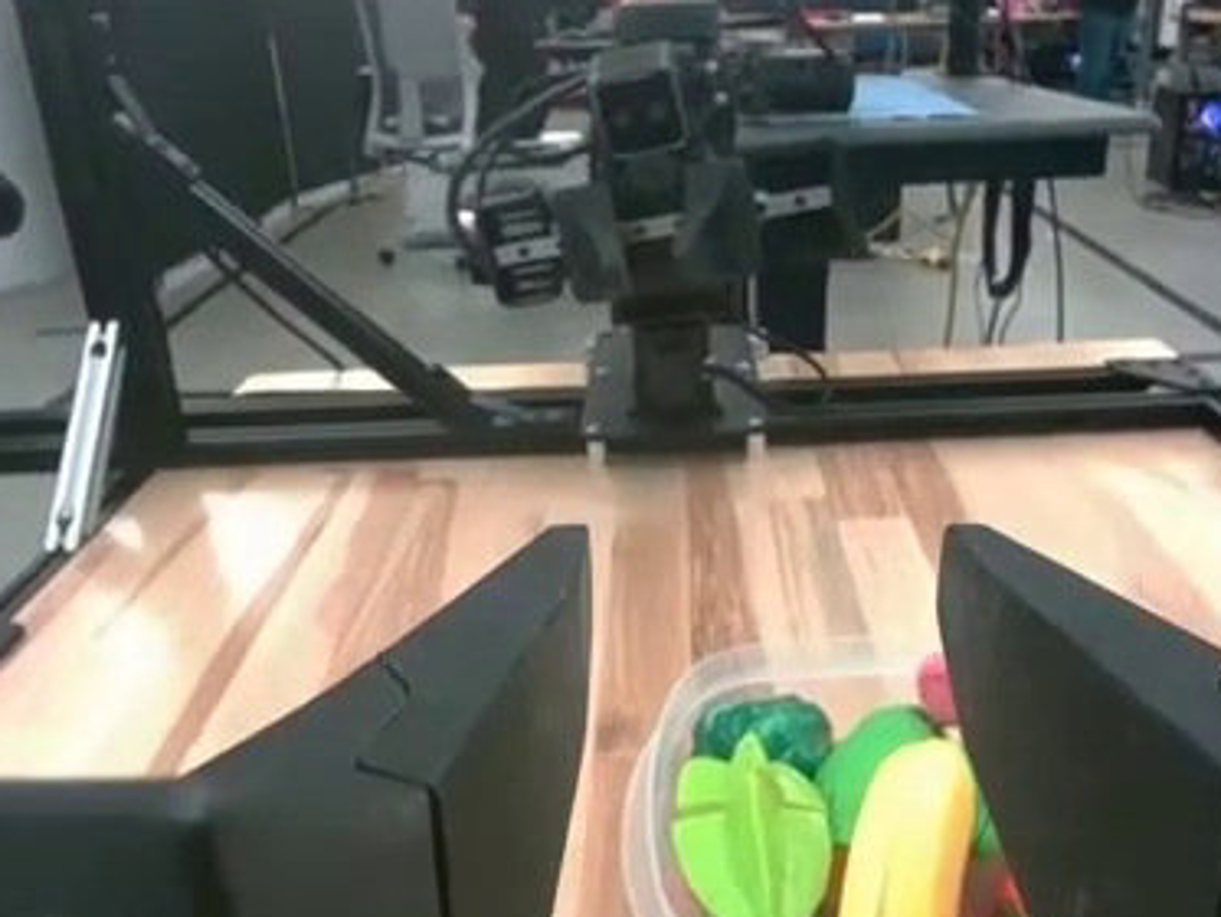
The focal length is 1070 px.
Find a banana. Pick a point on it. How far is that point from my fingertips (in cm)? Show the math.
Where the fingertips would meet: pixel (773, 565), depth ≈ 10.9 cm
Banana: pixel (901, 895), depth ≈ 30.2 cm
Forward = object depth − fingertip depth = 30.2 − 10.9 = 19.3 cm
Right of the fingertips ≈ 5.5 cm
Down from the fingertips ≈ 12.7 cm
Distance = √(forward² + right² + down²) = √(19.3² + 5.5² + 12.7²) = 23.7 cm
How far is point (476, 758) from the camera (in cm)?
6.4
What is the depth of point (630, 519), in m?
0.641
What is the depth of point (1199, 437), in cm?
71.2
